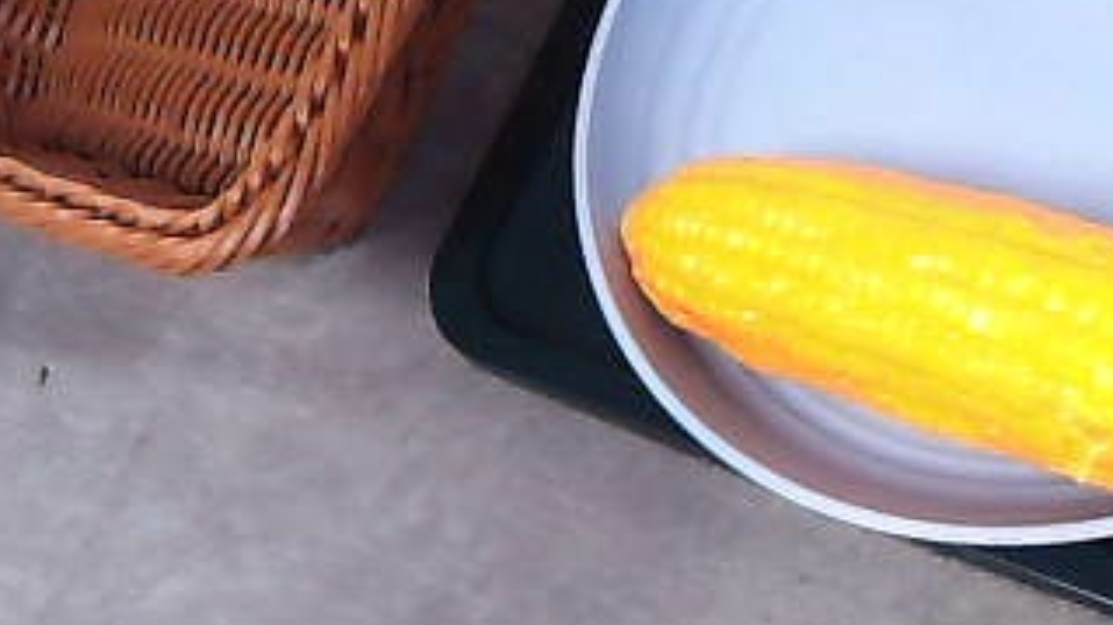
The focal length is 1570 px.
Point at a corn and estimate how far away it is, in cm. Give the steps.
Pixel: (954, 319)
Opposite edges: (913, 428), (992, 193)
Span in pixels = √((992 - 913)² + (428 - 193)²) = 248 px
Actual span ≈ 4.5 cm
Depth = focal length · actual span / span in pixels = 1570 · 4.5 / 248 = 28.5 cm
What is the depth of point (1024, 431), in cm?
27.7
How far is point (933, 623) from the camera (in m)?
0.31
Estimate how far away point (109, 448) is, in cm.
41.0
